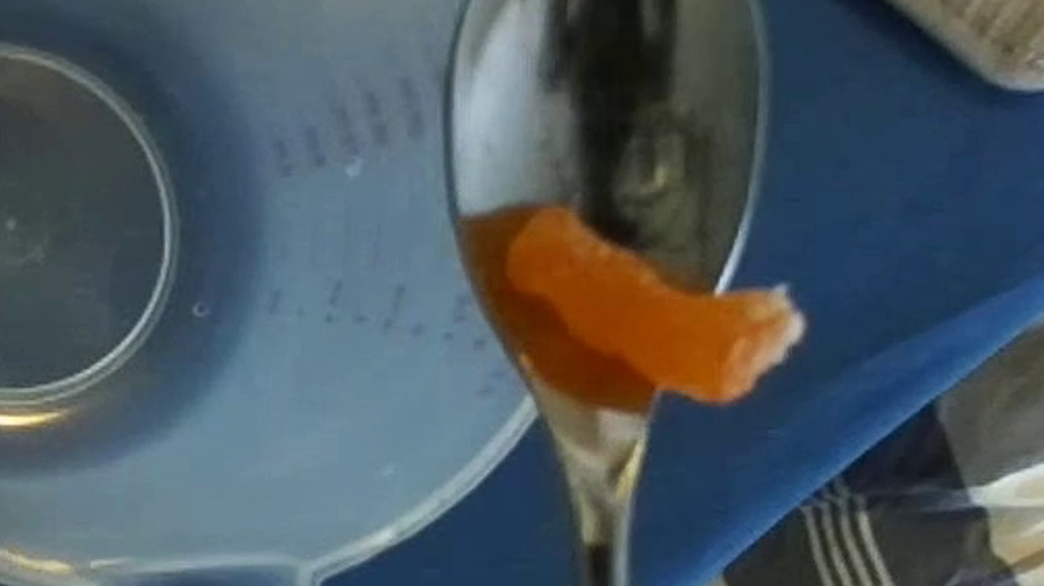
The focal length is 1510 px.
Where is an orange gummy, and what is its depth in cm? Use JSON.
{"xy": [694, 343], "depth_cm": 16.2}
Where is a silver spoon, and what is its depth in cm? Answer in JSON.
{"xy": [611, 23], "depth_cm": 16.4}
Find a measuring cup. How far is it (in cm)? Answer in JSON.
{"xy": [60, 44], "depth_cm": 31.4}
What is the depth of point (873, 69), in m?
0.407
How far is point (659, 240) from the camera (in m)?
0.166
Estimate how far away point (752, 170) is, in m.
0.168
